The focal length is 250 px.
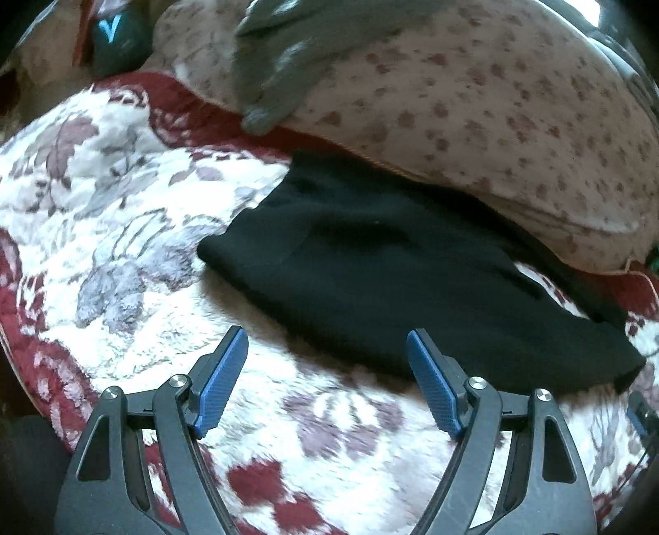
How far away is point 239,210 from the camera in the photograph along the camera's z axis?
0.22 m

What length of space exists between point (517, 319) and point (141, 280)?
30.1 centimetres

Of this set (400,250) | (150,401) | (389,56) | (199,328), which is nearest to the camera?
(150,401)

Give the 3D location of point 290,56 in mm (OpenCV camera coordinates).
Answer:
(-56, -329, 287)

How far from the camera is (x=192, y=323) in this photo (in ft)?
0.47

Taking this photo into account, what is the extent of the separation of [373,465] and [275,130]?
1.439 feet

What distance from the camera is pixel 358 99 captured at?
13.26 inches

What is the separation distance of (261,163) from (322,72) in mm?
207

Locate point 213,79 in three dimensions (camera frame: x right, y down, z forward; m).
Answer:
(-0.225, -0.381, 0.365)

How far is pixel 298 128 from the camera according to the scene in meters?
0.38

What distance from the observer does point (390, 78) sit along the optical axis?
1.038 feet

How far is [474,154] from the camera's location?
321 mm

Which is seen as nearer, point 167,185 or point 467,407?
point 467,407

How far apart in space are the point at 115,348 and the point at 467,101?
52.9 cm

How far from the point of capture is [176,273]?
160 millimetres

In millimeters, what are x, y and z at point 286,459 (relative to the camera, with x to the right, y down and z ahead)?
(-22, 101, 106)

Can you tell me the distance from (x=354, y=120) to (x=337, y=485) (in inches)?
17.12

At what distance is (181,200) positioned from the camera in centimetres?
22.3

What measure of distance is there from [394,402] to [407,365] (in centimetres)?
2.4

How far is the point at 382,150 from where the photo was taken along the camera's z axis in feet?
1.18

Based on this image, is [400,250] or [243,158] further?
[243,158]

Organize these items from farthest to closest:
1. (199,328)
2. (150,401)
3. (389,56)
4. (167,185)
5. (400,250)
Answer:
1. (389,56)
2. (167,185)
3. (400,250)
4. (199,328)
5. (150,401)

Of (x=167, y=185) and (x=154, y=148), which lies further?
(x=154, y=148)
